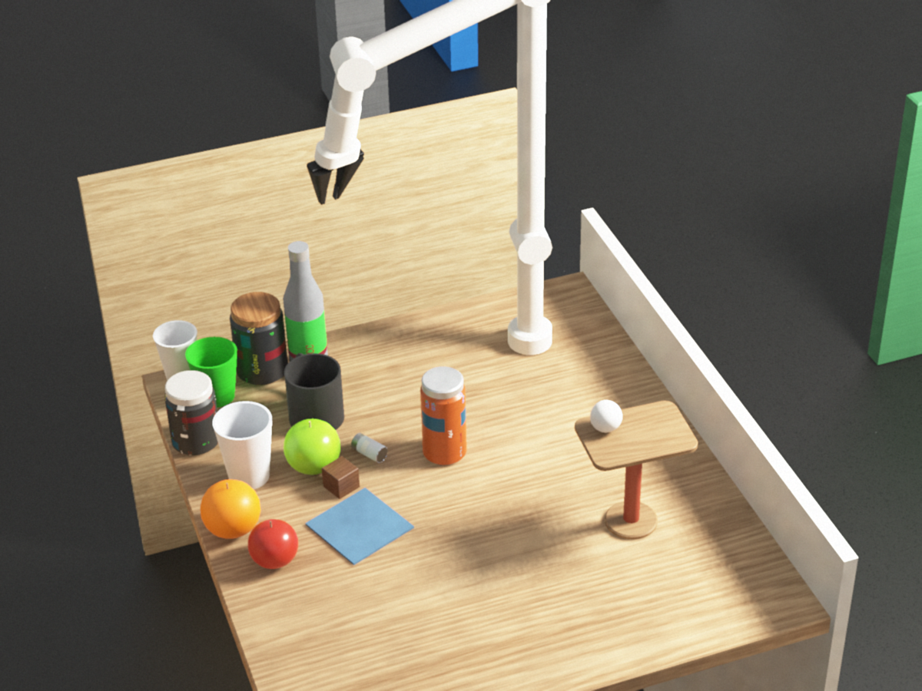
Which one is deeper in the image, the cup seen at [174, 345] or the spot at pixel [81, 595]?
spot at pixel [81, 595]
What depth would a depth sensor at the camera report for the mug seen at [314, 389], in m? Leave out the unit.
2.66
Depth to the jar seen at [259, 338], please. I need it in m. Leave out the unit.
2.75
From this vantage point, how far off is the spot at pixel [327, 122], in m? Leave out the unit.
2.52
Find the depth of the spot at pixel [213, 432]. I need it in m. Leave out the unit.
2.68
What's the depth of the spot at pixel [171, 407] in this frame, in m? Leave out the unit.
2.64
